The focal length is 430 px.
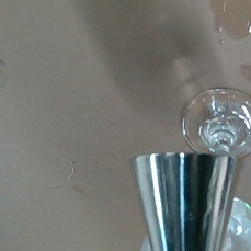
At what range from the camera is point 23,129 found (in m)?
0.389

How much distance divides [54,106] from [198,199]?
9.96 inches

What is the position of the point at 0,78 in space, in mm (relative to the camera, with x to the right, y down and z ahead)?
(-96, -36, 363)

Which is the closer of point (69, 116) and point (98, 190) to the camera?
point (69, 116)

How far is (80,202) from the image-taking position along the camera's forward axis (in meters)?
0.426

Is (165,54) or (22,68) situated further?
(22,68)

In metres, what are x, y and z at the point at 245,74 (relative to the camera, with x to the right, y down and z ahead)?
(0.089, -0.039, 0.307)

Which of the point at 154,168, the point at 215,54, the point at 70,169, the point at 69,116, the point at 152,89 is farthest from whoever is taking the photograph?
the point at 70,169

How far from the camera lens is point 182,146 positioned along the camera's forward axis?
0.359 meters

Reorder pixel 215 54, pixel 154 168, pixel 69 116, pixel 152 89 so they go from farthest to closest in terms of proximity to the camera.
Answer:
pixel 69 116 > pixel 152 89 > pixel 215 54 > pixel 154 168

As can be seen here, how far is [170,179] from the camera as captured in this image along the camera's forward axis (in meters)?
0.130

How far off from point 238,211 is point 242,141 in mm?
70

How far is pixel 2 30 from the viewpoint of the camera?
1.108 ft

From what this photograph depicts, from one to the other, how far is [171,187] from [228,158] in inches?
0.79

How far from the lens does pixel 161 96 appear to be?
33.6cm

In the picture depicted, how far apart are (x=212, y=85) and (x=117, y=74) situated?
72 mm

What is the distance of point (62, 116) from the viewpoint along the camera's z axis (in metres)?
0.371

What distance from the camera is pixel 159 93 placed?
1.100ft

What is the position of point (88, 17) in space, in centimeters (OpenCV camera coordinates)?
(-2.5, -7.5, 31.5)

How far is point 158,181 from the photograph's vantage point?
0.132 m

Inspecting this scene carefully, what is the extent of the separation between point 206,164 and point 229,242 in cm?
16.4

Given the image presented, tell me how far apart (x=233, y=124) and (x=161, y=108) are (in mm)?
58
